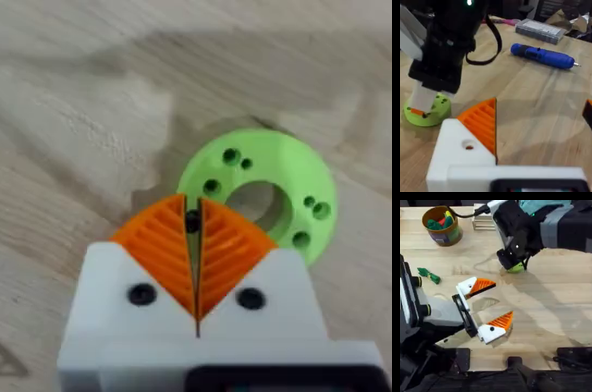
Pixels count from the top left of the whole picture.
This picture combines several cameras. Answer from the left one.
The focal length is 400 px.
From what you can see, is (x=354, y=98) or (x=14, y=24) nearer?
(x=14, y=24)

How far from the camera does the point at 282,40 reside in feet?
0.75

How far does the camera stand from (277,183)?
0.23 m

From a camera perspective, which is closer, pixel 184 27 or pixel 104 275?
pixel 104 275

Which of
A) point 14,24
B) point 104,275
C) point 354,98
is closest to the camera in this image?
point 104,275

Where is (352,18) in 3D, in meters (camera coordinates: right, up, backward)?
(0.090, 0.102, -0.230)

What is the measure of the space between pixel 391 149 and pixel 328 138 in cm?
4.1

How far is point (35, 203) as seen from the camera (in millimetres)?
237

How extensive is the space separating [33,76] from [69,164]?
5.3cm

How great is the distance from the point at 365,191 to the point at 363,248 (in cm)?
3.8

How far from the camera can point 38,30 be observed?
0.716 feet

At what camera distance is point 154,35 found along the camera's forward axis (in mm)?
224

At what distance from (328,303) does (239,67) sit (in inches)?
6.37

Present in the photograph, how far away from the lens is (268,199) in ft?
0.80

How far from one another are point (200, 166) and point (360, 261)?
0.430ft

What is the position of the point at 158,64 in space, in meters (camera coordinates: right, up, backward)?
(-0.022, 0.075, -0.227)

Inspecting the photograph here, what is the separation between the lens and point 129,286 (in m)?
0.15

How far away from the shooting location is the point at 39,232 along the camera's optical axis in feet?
0.79

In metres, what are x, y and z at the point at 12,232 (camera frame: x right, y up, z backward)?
(-0.112, -0.022, -0.240)

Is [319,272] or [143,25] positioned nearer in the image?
[143,25]

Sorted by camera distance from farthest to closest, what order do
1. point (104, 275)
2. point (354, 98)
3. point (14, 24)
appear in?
point (354, 98) → point (14, 24) → point (104, 275)

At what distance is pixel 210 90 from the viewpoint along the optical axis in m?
0.23

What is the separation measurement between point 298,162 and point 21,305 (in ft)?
0.63
